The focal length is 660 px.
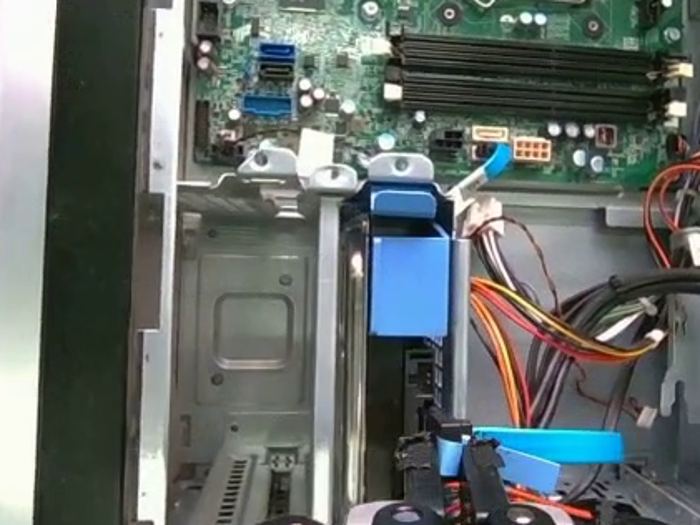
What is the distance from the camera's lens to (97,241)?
0.504 ft

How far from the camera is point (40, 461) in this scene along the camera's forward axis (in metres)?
0.154

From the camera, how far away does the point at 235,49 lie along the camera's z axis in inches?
12.23

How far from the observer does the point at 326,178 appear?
0.568 feet

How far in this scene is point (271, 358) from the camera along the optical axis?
330mm

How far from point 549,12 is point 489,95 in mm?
57

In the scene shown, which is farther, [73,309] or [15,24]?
[15,24]

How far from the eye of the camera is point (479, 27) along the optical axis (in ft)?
1.046

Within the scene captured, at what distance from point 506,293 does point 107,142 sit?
17.0cm

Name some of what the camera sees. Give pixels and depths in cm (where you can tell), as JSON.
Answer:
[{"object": "metal drive cage", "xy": [246, 311], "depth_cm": 32.9}, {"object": "flat blue data cable", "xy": [547, 447]}]

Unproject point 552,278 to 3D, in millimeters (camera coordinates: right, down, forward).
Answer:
(105, 8, 334)

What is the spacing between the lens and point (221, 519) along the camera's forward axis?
24.3 cm

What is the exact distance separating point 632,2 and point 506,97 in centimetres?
9.0

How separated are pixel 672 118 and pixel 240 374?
10.08 inches

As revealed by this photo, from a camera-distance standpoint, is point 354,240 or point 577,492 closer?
point 354,240

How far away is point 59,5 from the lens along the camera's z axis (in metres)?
0.152

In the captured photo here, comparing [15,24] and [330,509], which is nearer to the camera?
[330,509]

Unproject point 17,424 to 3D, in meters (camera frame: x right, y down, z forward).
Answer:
(-0.156, 0.076, 0.327)
